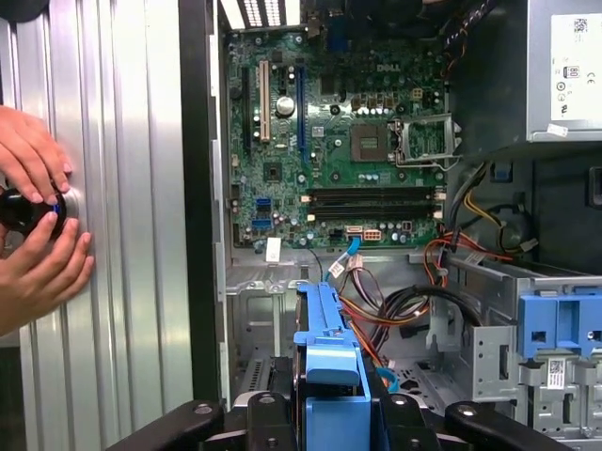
What's the actual width across the motherboard? I need it in mm. Just the number.
245
At what distance from the camera does the white sticker located at (557, 365) appear? I need it in mm. Just the number.
286
